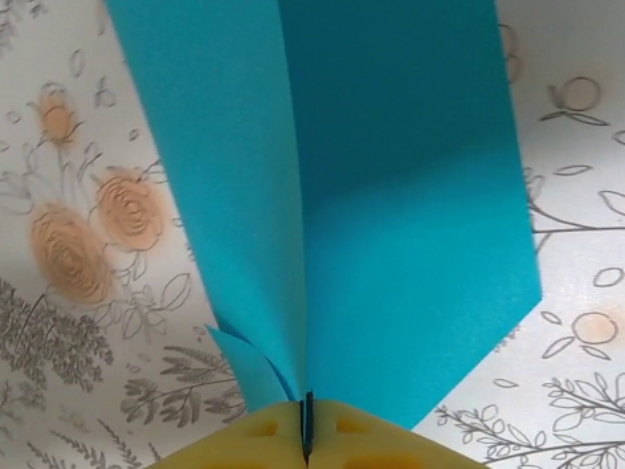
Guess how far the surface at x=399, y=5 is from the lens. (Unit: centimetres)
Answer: I'd estimate 10.9 centimetres.
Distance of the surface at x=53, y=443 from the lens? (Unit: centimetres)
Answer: 25.7 centimetres, roughly.
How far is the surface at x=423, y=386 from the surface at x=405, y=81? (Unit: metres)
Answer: roughly 0.084 metres
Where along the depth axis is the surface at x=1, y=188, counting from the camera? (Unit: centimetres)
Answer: About 19.3 centimetres from the camera.
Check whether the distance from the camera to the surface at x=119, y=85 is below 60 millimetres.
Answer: No
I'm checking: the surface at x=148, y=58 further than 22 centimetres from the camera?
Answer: No
